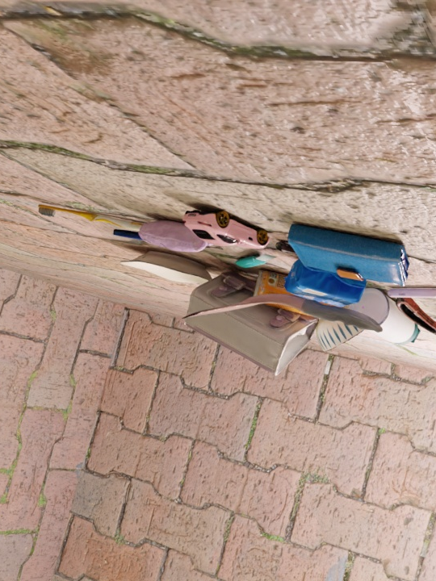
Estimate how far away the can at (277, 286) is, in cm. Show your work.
Edges: (258, 271), (307, 314)
Physical size parallel to the image plane ~ 11.2 cm
Apparent size = sqrt((307 - 258)**2 + (314 - 271)**2) = 65 px
Focal length ~ 740 px
Depth = focal length * physical size / apparent size = 740 * 11.2 / 65 = 127.5 cm
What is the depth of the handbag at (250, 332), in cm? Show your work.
Edges: (189, 297), (302, 351)
Physical size parallel to the image plane ~ 22.3 cm
Apparent size = sqrt((302 - 189)**2 + (351 - 297)**2) = 125 px
Depth = focal length * physical size / apparent size = 740 * 22.3 / 125 = 132.0 cm
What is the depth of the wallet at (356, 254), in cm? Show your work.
Edges: (288, 241), (409, 264)
Physical size parallel to the image plane ~ 14.3 cm
Apparent size = sqrt((409 - 288)**2 + (264 - 241)**2) = 123 px
Depth = focal length * physical size / apparent size = 740 * 14.3 / 123 = 86.0 cm
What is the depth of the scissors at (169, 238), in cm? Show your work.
Edges: (113, 230), (226, 245)
Physical size parallel to the image plane ~ 16.9 cm
Apparent size = sqrt((226 - 113)**2 + (245 - 230)**2) = 114 px
Depth = focal length * physical size / apparent size = 740 * 16.9 / 114 = 109.7 cm
